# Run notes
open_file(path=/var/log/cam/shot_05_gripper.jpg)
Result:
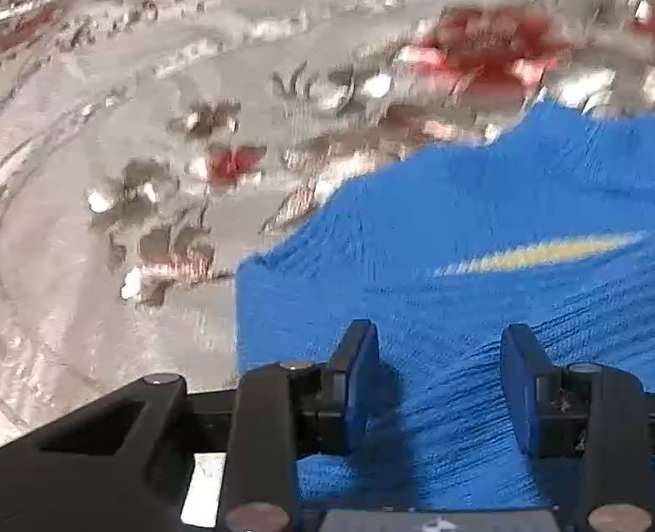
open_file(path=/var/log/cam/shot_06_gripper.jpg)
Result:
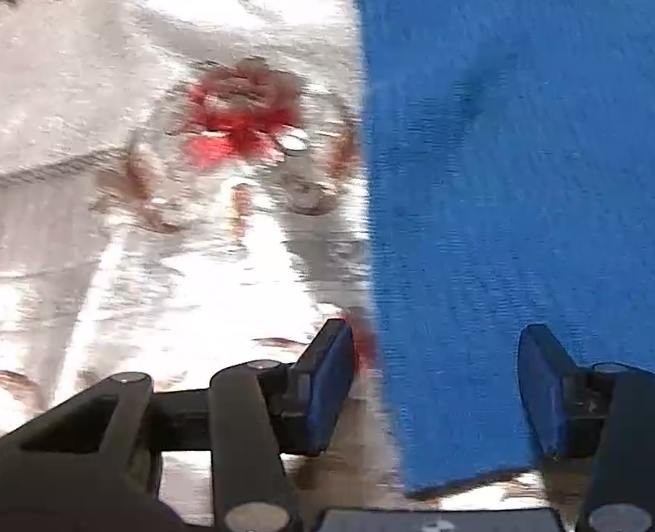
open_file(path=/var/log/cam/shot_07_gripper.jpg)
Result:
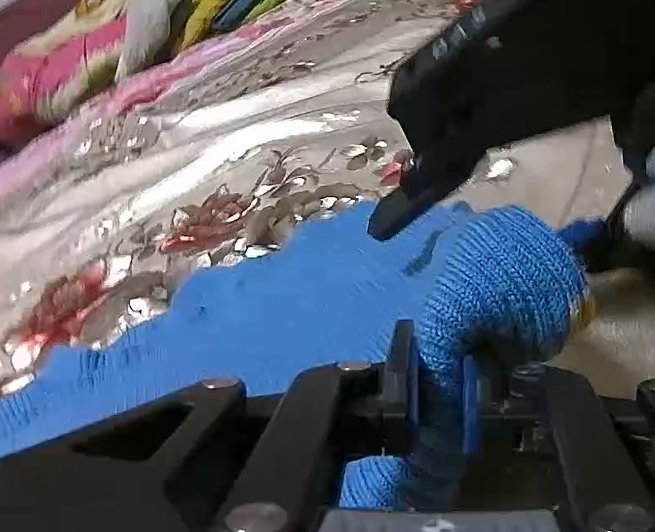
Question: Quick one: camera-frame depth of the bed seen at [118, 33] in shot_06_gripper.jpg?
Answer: Depth: 24 cm.

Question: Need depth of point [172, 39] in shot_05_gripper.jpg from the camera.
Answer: 41 cm from the camera.

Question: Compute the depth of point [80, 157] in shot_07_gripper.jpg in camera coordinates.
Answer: Estimated at 74 cm.

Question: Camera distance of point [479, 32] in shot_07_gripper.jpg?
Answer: About 15 cm from the camera.

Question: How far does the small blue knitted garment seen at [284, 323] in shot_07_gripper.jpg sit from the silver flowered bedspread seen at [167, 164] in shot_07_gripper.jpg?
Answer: I get 33 cm.

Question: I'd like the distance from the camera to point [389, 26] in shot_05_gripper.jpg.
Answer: Roughly 37 cm.

